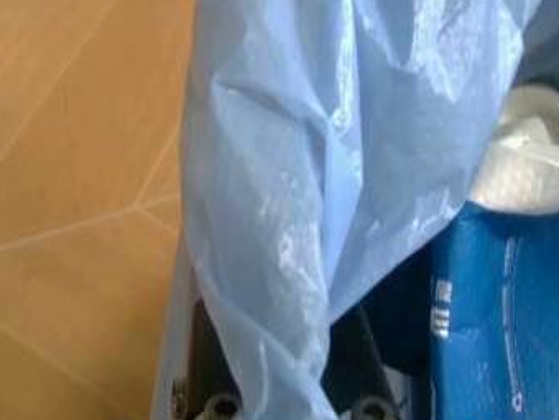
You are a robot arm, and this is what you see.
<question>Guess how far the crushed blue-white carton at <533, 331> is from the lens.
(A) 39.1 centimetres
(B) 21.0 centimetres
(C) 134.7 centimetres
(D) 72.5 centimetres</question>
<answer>B</answer>
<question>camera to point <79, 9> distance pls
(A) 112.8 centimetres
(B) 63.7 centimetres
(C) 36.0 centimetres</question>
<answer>B</answer>
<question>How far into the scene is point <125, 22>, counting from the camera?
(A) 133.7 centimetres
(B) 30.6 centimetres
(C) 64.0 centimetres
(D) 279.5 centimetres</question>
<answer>C</answer>
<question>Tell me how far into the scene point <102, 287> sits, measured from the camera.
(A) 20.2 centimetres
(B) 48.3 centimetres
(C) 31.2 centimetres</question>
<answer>B</answer>
